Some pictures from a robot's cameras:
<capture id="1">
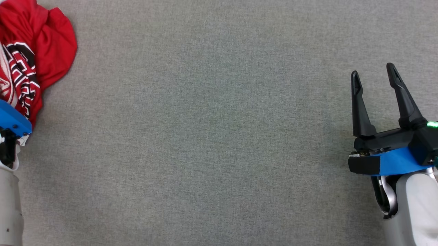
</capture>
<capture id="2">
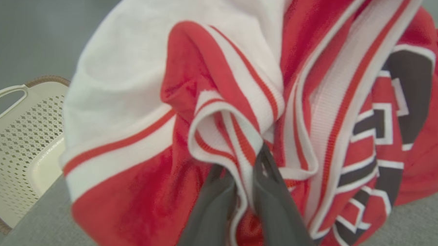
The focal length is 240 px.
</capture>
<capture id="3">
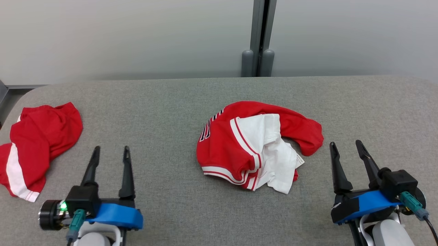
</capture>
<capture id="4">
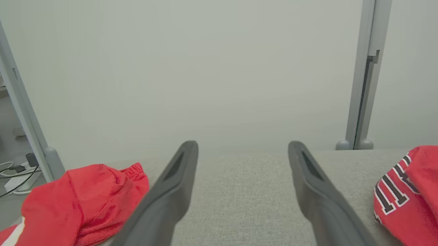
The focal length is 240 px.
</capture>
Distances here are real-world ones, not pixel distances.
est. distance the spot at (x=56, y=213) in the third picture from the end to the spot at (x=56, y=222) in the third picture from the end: 0.006 metres
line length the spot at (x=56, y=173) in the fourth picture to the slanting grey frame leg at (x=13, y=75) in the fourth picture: 0.355 metres
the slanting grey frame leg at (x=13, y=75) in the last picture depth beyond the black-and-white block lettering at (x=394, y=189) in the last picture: 0.570 metres
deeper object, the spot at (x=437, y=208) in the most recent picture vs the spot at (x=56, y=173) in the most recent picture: the spot at (x=56, y=173) in the most recent picture
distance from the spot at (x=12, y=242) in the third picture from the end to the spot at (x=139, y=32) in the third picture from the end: 0.157 metres
